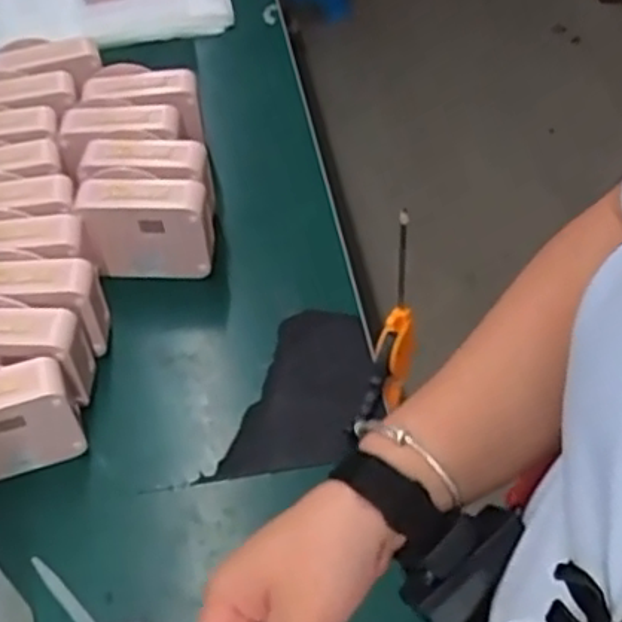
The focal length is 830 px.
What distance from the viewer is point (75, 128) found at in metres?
0.838

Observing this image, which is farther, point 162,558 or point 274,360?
point 274,360

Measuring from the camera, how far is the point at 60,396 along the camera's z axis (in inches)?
25.66

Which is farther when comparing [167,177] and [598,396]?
[167,177]

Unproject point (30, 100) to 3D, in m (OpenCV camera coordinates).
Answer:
(-0.297, -0.223, 0.869)

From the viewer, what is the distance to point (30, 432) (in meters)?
0.669

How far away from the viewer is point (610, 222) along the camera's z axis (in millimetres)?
456

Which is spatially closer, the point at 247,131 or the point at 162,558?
the point at 162,558

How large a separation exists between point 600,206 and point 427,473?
6.81 inches

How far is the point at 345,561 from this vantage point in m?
0.404

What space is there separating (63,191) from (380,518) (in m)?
0.511

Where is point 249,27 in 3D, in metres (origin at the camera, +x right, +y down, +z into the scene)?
(-0.082, -0.373, 1.102)

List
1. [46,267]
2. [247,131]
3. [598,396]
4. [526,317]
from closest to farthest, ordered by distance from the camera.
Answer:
[598,396]
[526,317]
[46,267]
[247,131]

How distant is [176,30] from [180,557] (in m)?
0.710

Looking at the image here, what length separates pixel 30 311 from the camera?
2.286 feet

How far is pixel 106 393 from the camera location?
29.99 inches

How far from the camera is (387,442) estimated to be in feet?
1.410

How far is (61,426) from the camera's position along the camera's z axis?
26.72 inches

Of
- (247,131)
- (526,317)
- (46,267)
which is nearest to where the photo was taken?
(526,317)

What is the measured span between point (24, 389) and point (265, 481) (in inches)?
8.36

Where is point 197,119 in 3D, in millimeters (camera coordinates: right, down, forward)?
(-118, -197, 857)

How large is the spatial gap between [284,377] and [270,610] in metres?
0.370

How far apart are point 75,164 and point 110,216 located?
0.080 metres
